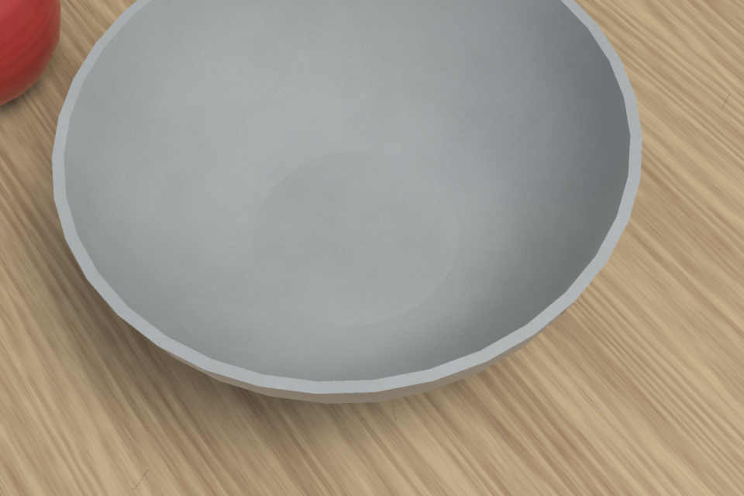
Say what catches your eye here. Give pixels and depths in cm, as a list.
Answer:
- bowl [346, 184]: 34.9 cm

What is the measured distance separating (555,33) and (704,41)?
7.9 centimetres

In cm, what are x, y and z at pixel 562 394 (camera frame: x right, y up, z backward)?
(5.1, -3.9, -31.4)

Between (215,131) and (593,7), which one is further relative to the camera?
(593,7)

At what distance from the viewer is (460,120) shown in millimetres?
351

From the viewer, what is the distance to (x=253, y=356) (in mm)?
305

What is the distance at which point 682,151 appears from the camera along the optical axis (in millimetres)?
355

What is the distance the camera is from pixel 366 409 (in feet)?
1.030

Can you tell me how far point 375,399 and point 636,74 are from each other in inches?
6.39

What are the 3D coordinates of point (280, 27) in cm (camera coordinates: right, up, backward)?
(-2.7, 6.6, -35.0)

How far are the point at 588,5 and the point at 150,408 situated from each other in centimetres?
19.5

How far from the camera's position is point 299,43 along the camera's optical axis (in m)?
0.353

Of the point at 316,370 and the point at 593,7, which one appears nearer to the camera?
the point at 316,370

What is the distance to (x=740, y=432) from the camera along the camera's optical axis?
1.005ft

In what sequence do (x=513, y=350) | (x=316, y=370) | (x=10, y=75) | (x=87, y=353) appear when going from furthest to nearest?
(x=10, y=75), (x=87, y=353), (x=316, y=370), (x=513, y=350)

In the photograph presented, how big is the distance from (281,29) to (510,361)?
0.120 meters

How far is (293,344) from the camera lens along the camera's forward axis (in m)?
0.319

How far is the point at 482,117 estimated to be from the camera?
1.138 feet
